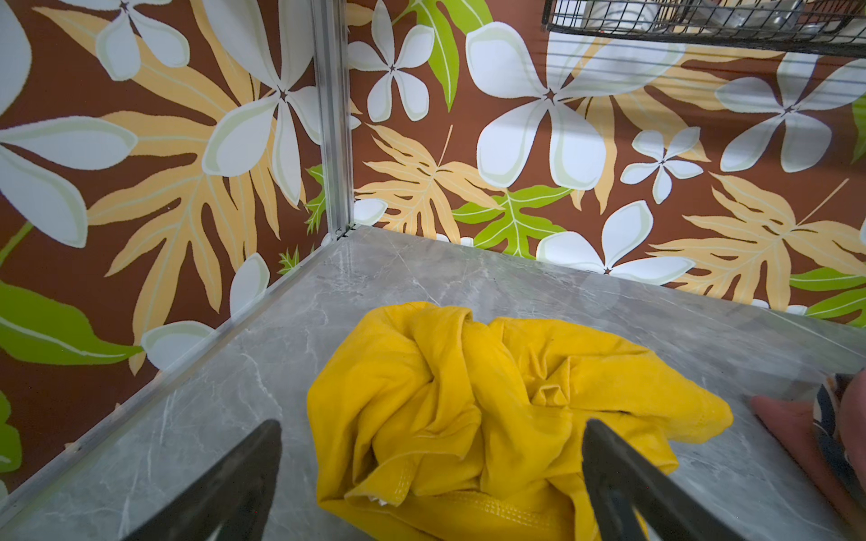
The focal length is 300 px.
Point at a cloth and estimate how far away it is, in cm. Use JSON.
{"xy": [492, 388], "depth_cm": 17.0}
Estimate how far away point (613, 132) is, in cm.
41.9
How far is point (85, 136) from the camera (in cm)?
21.8
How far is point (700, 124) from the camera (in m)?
0.391
